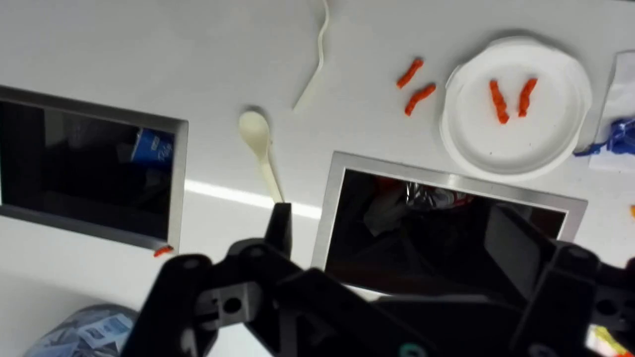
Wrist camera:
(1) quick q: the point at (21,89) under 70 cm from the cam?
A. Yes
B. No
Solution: A
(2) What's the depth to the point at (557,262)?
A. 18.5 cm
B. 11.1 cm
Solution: B
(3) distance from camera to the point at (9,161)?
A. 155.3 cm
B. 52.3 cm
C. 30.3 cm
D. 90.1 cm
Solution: B
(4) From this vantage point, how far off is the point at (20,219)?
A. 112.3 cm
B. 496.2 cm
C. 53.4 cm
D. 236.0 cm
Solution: C
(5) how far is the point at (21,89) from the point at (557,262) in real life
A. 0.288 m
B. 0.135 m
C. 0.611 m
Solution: C
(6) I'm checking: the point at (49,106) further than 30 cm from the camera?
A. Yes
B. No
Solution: A
